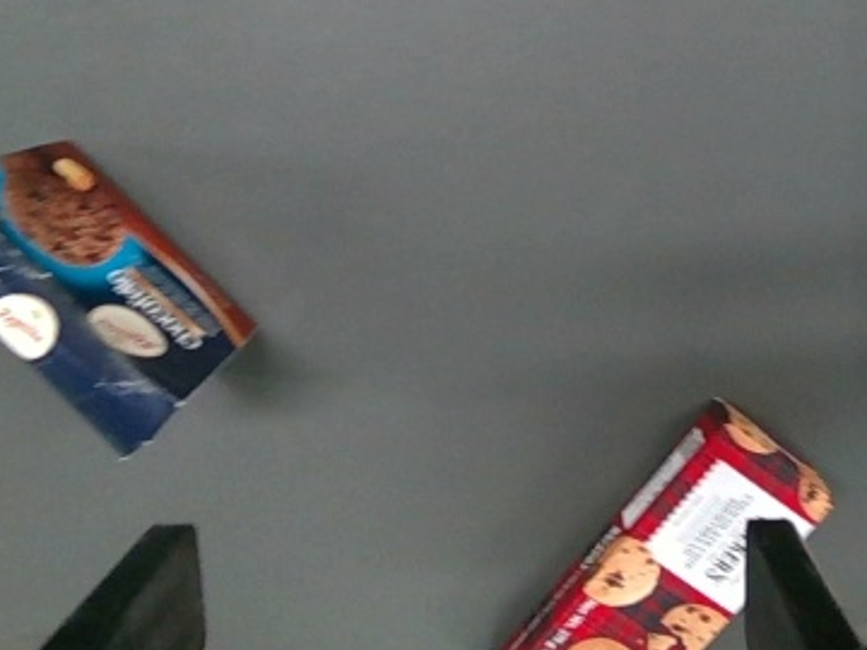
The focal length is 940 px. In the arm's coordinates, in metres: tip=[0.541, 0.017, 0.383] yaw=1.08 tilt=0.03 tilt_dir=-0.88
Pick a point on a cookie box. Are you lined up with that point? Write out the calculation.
Cookie box: pixel (658, 586)
Where the gripper would land: (515, 193)
Gap right in the image: about 0.079 m
Gap up in the image: about -0.215 m
Image right, in the arm's axes = (cos(yaw), sin(yaw)) = (cos(1.08), sin(1.08)) = (0.471, 0.882)
Image up, in the arm's axes = (-sin(yaw), cos(yaw)) = (-0.882, 0.471)
Move = gap right * image right + gap up * image up = 0.079 * (0.471, 0.882) + (-0.215) * (-0.882, 0.471) = (0.227, -0.032) m
Target = tip + move = (0.541, 0.017) + (0.227, -0.032) = (0.768, -0.015) m
Distance to move = sqrt(0.227^2 + (-0.032)^2) = 0.229 m
Lined up (within 0.02 m)? 0.229 >= 0.02, so no
